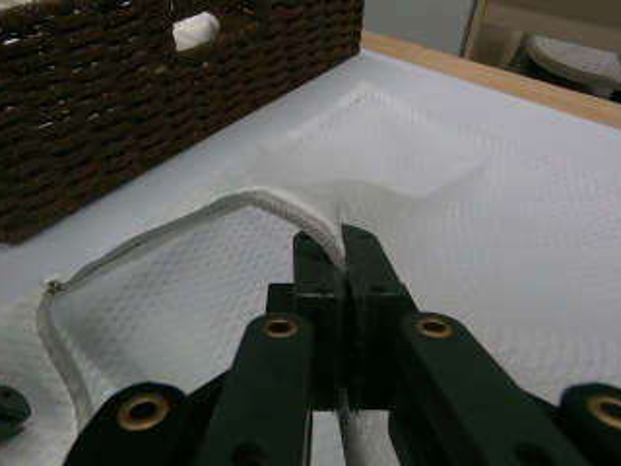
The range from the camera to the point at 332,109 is 360 mm.
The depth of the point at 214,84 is 312 mm.
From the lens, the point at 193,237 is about 255 mm away.
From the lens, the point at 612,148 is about 324 mm away.
